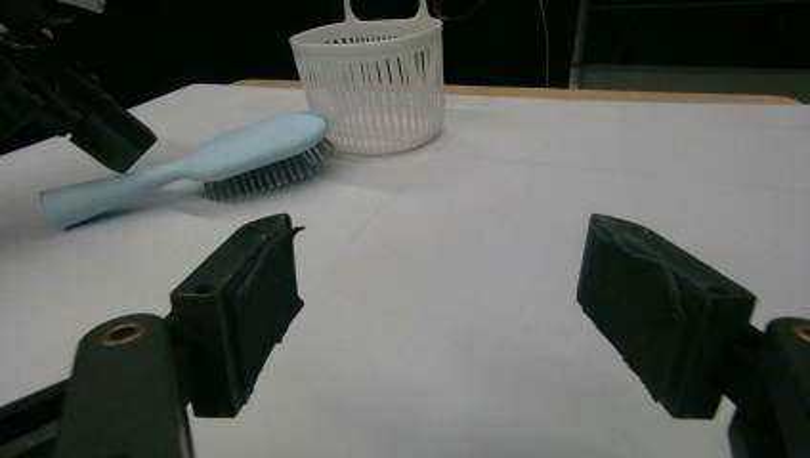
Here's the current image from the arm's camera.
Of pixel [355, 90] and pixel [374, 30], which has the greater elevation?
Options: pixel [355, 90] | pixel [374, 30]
pixel [374, 30]
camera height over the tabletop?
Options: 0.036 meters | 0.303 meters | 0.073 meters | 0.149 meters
0.149 meters
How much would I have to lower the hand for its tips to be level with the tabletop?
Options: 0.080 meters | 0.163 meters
0.080 meters
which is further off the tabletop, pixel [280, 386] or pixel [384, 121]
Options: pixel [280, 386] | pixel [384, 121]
pixel [384, 121]
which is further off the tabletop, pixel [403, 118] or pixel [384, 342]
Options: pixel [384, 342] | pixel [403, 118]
pixel [403, 118]
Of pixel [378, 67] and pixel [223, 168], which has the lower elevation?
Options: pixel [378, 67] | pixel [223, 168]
pixel [223, 168]
